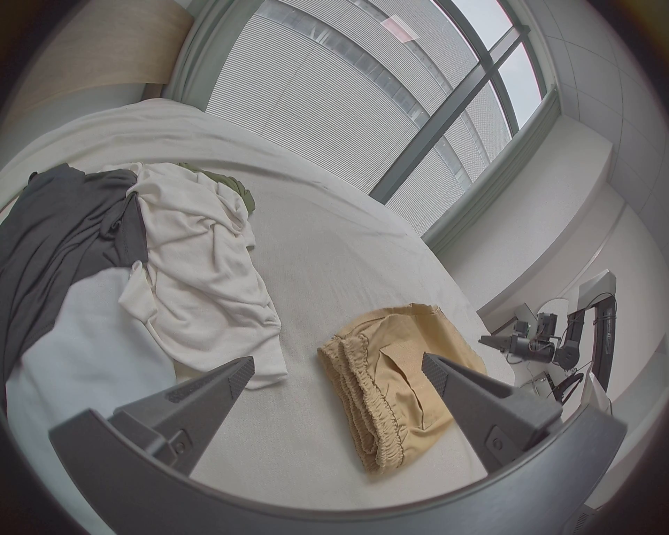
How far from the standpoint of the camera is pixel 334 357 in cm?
17.3

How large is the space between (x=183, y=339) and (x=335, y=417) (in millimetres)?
162

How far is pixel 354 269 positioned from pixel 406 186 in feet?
4.26

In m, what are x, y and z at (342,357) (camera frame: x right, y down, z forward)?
(0.009, 0.089, 0.168)

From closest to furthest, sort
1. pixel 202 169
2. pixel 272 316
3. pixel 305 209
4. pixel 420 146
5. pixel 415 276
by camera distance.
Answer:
pixel 272 316
pixel 202 169
pixel 305 209
pixel 415 276
pixel 420 146

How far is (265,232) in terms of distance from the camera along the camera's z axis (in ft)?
0.94

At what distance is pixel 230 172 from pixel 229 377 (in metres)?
0.43

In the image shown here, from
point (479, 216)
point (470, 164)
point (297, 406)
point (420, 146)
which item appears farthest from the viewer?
point (479, 216)

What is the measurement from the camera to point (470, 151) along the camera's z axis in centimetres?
116.9

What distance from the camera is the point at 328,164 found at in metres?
1.13

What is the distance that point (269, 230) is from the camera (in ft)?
0.98

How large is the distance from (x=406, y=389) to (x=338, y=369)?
86mm

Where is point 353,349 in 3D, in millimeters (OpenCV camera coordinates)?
(20, 81, 170)

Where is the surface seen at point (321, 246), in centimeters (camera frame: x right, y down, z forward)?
(-2.5, -4.3, 35.9)

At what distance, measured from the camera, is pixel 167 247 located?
0.13 m

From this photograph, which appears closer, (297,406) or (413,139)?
(297,406)

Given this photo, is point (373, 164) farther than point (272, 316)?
Yes

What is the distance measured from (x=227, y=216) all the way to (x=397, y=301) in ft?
1.18

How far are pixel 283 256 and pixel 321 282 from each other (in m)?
0.07

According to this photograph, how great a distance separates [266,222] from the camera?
30.8cm

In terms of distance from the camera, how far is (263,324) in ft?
0.55

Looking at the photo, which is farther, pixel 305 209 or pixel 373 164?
pixel 373 164

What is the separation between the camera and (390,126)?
1032mm
